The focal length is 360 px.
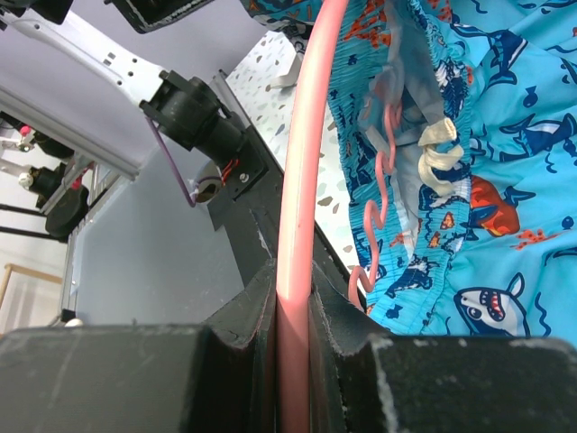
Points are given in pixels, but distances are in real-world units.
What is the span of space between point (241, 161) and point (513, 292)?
40.9 cm

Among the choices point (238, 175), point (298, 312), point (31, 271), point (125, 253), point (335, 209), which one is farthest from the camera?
point (31, 271)

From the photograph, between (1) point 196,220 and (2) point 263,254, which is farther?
(1) point 196,220

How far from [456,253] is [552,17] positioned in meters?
0.204

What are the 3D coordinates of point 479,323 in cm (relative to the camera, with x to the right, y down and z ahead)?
(11.9, 6.6, 22.8)

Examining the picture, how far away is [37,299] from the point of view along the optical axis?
7.917 feet

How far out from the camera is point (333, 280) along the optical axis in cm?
35.1

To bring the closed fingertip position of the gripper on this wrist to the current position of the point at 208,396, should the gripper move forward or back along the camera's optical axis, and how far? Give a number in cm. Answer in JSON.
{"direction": "back", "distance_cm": 11.6}

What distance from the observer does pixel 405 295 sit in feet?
0.861

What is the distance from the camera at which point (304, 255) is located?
0.104 meters

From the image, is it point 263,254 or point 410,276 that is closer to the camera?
point 410,276

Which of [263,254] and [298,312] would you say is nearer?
[298,312]

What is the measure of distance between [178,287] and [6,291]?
251.2 centimetres

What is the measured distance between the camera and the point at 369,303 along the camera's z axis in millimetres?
307

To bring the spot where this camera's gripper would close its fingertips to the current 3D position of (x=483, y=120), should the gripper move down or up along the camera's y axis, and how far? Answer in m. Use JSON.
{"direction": "up", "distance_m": 0.095}

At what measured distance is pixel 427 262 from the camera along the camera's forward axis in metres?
0.273

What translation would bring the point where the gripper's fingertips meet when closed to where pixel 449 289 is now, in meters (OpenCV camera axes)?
(0.110, 0.029, 0.099)

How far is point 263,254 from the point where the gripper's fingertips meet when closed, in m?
0.280

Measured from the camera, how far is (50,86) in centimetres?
66.7

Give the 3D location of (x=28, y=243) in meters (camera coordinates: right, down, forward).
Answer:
(-1.959, 0.154, 2.566)

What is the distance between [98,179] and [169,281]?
31.68 inches

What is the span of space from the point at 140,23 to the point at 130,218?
639mm

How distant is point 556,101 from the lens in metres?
0.257

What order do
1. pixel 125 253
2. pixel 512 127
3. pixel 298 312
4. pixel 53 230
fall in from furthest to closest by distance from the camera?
1. pixel 53 230
2. pixel 125 253
3. pixel 512 127
4. pixel 298 312

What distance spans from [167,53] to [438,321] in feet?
2.344

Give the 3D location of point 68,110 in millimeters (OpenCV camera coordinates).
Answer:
(-457, -225, 706)

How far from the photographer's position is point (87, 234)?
0.860 metres
